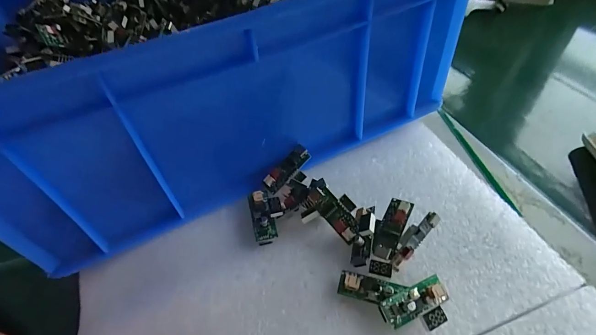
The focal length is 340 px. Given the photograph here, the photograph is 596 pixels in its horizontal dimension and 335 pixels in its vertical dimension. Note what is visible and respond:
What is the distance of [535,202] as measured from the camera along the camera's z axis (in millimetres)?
256

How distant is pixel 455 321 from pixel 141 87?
0.642ft

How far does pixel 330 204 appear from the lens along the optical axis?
0.689 feet

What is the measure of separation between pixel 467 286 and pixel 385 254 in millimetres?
48

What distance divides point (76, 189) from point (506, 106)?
73.2 cm

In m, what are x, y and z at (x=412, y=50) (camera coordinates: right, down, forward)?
(0.080, -0.082, 0.235)

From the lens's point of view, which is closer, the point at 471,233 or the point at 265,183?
the point at 471,233

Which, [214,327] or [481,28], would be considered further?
[481,28]

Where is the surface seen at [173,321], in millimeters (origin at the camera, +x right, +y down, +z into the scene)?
(-70, 86, 187)

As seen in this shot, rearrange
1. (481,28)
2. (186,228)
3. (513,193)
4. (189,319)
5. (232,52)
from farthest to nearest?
(481,28), (513,193), (186,228), (189,319), (232,52)

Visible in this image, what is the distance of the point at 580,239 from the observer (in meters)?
0.234

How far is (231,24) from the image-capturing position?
5.99 inches

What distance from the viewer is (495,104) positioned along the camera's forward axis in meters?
0.650

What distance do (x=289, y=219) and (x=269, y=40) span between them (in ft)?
0.368

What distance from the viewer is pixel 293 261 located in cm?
20.4

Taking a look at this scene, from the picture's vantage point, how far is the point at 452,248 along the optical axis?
20.1 centimetres

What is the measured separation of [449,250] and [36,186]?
22.7 centimetres

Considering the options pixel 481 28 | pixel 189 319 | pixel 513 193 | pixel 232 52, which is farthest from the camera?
pixel 481 28

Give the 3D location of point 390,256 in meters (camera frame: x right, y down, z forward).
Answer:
(0.051, 0.049, 0.187)

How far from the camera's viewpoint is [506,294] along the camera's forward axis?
17.9cm

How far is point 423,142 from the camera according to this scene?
0.265 meters

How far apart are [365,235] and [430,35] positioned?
0.475ft

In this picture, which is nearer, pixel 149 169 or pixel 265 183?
pixel 149 169
